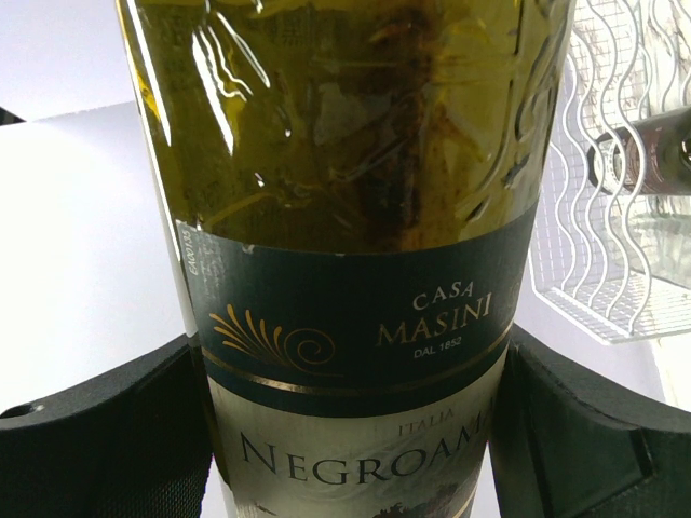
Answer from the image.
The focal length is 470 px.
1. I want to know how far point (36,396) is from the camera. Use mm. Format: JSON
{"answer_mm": 708}
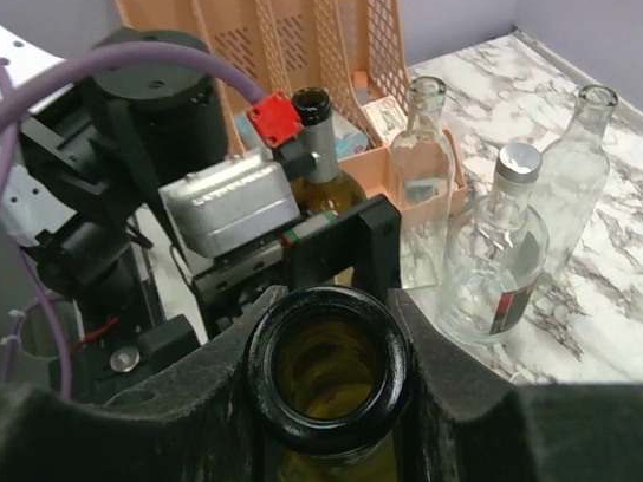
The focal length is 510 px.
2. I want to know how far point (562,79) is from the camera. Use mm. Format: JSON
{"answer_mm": 805}
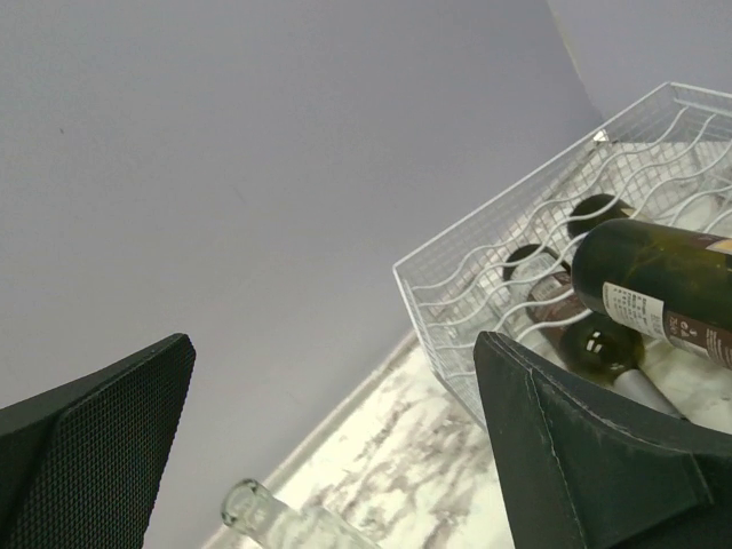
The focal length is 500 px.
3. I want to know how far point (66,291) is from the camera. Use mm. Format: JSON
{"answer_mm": 537}
